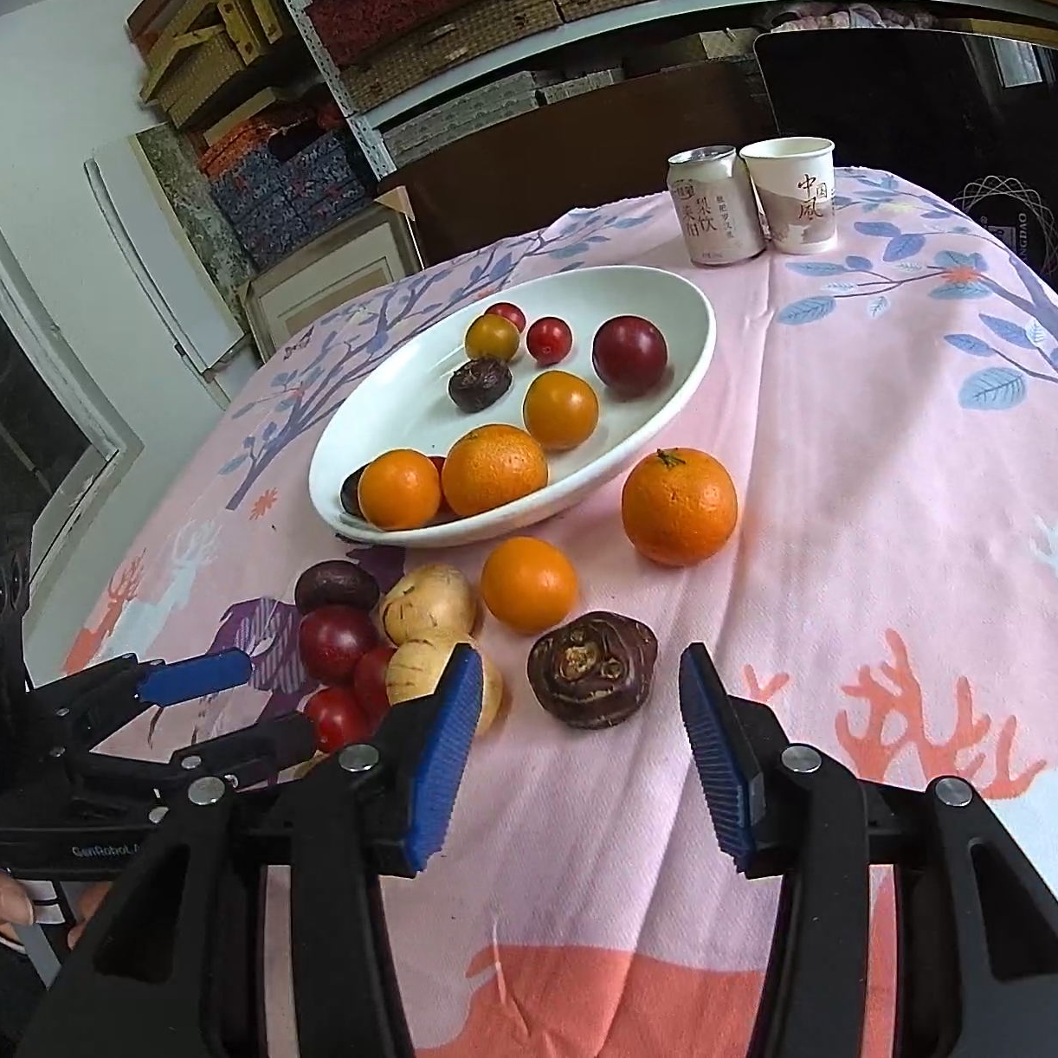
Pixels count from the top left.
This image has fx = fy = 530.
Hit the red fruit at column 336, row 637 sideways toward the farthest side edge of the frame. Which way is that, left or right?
right
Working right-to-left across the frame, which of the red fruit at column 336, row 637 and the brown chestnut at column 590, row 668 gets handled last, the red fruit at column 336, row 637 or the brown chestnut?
the red fruit
